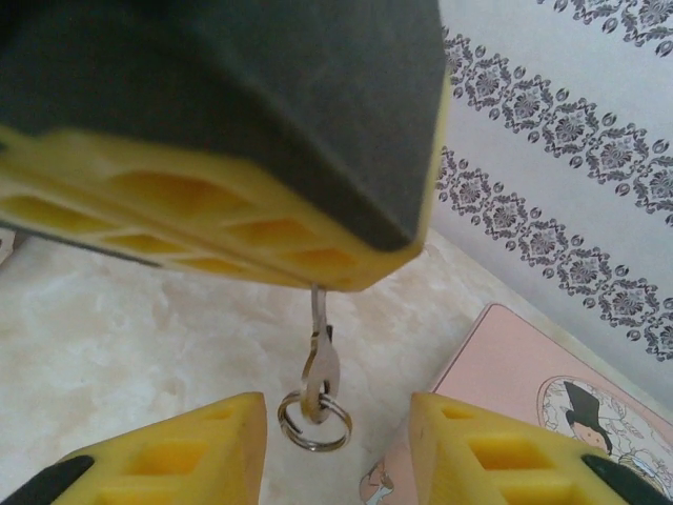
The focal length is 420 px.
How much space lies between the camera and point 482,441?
71mm

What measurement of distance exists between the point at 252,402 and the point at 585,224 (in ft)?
1.76

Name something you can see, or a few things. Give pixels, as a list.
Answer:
- small silvery key (319, 364)
- split ring (313, 420)

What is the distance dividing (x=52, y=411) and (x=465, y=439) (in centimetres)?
26.4

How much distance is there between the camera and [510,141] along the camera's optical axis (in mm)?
538

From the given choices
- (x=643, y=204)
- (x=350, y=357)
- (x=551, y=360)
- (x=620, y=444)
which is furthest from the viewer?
(x=643, y=204)

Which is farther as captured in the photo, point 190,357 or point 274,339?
point 274,339

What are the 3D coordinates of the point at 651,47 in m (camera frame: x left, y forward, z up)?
(-0.330, 0.430, 0.220)

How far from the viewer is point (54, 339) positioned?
0.904ft

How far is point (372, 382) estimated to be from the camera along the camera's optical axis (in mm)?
349

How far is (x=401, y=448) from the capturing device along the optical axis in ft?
0.77

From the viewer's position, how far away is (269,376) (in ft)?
1.04

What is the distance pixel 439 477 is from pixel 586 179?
20.66 inches

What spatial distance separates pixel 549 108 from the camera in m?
0.50

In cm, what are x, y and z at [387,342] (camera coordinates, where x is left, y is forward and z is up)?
(-4.8, 39.3, -8.1)

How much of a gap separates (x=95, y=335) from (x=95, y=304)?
1.14 inches

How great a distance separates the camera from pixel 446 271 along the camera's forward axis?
0.53m

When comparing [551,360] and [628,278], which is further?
[628,278]
